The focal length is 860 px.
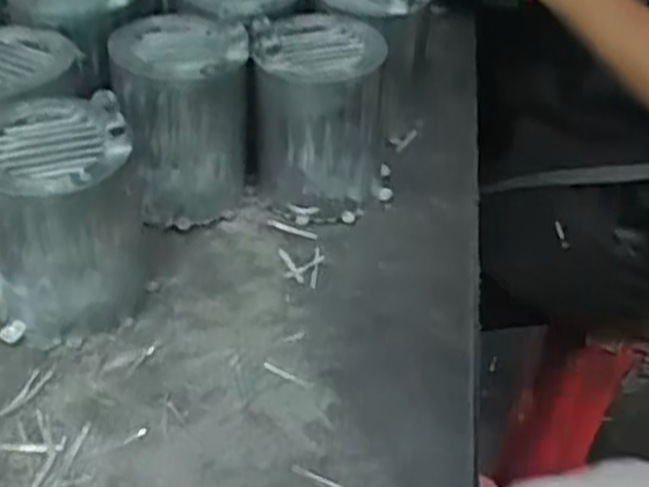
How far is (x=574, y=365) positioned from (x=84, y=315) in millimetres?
664

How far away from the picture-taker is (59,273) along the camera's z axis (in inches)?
18.71

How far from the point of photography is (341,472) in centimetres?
44.8

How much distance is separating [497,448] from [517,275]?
1.574 feet

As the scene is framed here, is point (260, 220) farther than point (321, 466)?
Yes

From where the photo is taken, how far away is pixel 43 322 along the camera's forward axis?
503 mm

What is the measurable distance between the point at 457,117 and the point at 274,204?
6.86 inches

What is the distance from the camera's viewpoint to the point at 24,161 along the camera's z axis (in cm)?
46.0

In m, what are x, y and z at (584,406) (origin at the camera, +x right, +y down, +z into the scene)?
(0.323, 0.202, 1.068)

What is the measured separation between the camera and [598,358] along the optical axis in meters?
0.98

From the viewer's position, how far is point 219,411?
18.46 inches

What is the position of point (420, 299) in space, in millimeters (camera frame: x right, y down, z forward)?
(60, 35, 541)

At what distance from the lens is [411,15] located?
60.8 cm

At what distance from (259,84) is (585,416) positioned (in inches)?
28.35

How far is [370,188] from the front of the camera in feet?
1.98

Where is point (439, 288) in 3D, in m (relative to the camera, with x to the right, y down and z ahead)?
(0.073, 0.028, 0.549)

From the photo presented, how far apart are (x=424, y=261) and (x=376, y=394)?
0.12 meters

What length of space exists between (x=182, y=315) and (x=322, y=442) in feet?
0.40

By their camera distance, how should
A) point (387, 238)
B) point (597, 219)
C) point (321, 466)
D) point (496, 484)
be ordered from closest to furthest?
point (321, 466)
point (387, 238)
point (597, 219)
point (496, 484)

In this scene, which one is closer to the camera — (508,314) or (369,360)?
(369,360)

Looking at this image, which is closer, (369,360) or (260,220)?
(369,360)

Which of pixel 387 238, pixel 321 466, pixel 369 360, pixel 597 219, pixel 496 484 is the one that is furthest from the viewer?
pixel 496 484

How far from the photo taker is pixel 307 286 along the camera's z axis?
0.55 meters
